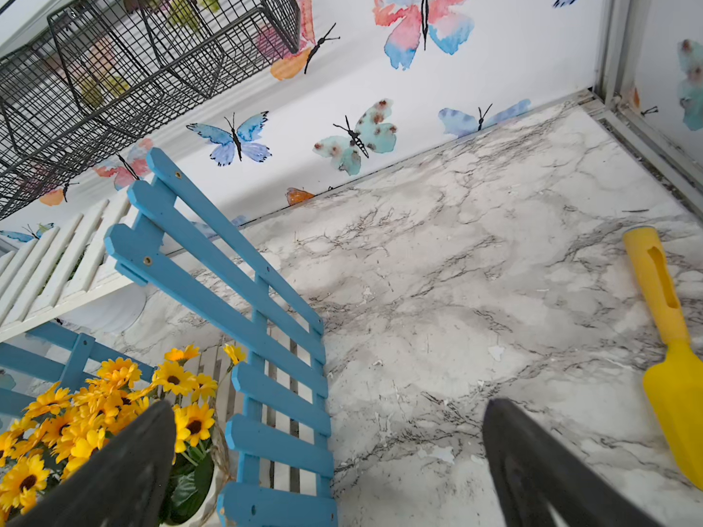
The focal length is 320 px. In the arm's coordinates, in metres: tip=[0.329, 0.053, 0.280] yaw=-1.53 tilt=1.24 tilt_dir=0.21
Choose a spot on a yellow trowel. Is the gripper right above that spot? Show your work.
Yellow trowel: at (696, 424)
Where the gripper would land: (459, 511)
Error right in the picture ≈ 0.177 m
Error up in the picture ≈ 0.040 m
Picture right, in the arm's axes = (cos(yaw), sin(yaw)) = (cos(-1.53), sin(-1.53)) = (0.041, -0.999)
Picture up, in the arm's axes = (-sin(yaw), cos(yaw)) = (0.999, 0.041)
Move = error right × picture right + error up × picture up = 0.177 × (0.041, -0.999) + 0.040 × (0.999, 0.041) = (0.047, -0.175) m
New position = tip + move = (0.329, 0.053) + (0.047, -0.175) = (0.376, -0.122) m
Distance to move = √(0.047² + (-0.175)²) = 0.181 m
Lined up (within 0.02 m)? 0.181 ≥ 0.02, so no
